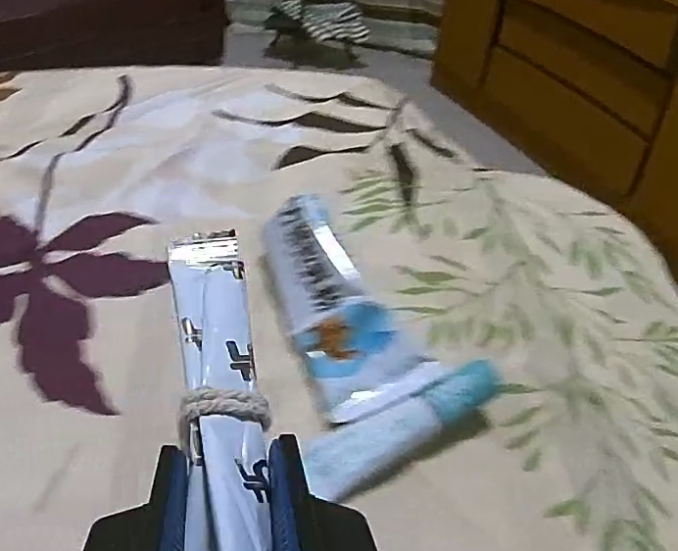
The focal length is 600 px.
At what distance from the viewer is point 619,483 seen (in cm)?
20.1

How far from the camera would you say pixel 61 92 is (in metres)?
0.430

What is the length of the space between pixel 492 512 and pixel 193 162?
23.3 centimetres

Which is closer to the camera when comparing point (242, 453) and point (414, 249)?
point (242, 453)

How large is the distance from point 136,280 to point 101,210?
0.059 meters

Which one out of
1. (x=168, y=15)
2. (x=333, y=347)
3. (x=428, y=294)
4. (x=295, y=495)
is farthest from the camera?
(x=168, y=15)

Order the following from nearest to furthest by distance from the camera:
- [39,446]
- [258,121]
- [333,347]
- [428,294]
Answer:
[39,446] → [333,347] → [428,294] → [258,121]

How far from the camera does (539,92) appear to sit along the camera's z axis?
1758 mm

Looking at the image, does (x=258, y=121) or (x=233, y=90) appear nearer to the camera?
(x=258, y=121)

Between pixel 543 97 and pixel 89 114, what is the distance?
5.384 ft

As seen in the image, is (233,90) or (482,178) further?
(233,90)

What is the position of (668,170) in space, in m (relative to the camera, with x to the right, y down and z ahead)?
(0.867, -0.278, 1.380)

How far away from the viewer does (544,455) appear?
0.209 m

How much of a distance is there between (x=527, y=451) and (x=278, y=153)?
0.217 meters

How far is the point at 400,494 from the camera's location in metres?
0.186

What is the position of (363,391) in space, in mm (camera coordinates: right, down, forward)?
(9, 40, 204)

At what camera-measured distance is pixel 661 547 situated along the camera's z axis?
0.180 m

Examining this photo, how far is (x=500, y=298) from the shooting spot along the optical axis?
27.5 centimetres

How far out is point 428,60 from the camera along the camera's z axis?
2.501 meters

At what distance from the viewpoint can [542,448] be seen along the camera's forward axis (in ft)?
0.696

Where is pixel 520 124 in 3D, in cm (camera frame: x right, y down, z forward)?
(60.5, -49.1, 186.7)

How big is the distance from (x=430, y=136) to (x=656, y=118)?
1250 millimetres

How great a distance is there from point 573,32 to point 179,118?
153.7 centimetres
